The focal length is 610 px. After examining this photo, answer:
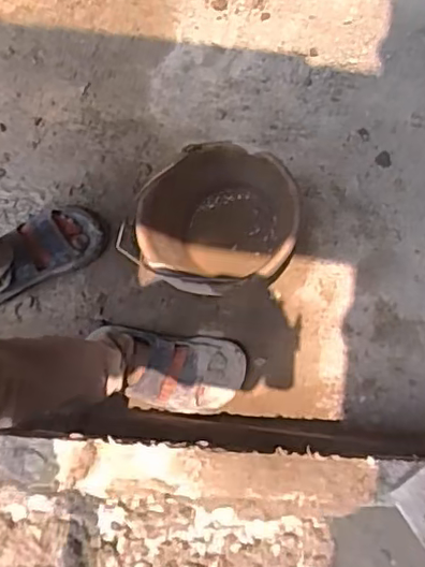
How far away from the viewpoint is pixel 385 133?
42.59 inches

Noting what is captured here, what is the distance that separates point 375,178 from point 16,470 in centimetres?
71.8

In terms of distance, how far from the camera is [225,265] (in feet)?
3.434

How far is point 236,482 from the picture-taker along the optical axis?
2.287 feet

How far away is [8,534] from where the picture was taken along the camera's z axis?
0.922 m

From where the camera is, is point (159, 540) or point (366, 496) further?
point (159, 540)

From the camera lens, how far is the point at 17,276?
1.088 meters

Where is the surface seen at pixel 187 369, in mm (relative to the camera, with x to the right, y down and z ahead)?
(-36, 132, 1028)

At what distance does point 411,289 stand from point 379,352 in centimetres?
12.3

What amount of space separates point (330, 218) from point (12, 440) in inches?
24.09

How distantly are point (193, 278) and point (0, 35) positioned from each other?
685 mm

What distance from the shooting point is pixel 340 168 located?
3.540 feet

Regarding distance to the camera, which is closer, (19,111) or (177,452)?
(177,452)

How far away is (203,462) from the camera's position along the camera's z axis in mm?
701

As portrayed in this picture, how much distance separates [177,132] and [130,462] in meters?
0.636

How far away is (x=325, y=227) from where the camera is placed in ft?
3.531

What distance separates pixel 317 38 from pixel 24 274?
0.691m

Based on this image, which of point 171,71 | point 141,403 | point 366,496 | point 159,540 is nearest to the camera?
point 366,496

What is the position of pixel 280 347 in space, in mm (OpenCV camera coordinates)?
(119, 105, 1066)

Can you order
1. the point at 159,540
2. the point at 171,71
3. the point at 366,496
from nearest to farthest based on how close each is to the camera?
the point at 366,496 → the point at 159,540 → the point at 171,71

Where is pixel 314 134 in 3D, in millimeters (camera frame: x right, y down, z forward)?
(191, -279, 1095)

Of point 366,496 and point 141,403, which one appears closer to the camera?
point 366,496

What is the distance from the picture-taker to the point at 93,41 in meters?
1.183
